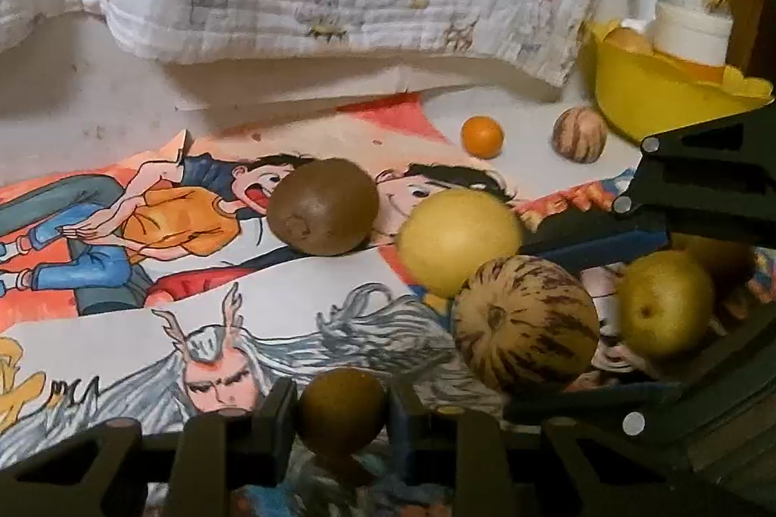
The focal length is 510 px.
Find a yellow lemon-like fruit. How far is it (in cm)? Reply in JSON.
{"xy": [457, 240], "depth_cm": 23.3}
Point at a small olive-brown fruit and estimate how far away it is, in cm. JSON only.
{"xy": [342, 409], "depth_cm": 14.3}
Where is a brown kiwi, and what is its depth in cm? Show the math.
Pixel: (323, 216)
Opposite edges: (267, 207), (380, 207)
Span in pixels = 380 − 267 = 113 px
True span ≈ 6.1 cm
Depth = focal length × true span / span in pixels = 510 × 6.1 / 113 = 27.5 cm
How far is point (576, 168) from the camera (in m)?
0.394
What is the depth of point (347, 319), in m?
0.241
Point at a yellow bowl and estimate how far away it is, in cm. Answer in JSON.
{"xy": [672, 100], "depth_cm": 37.0}
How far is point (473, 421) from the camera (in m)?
0.099
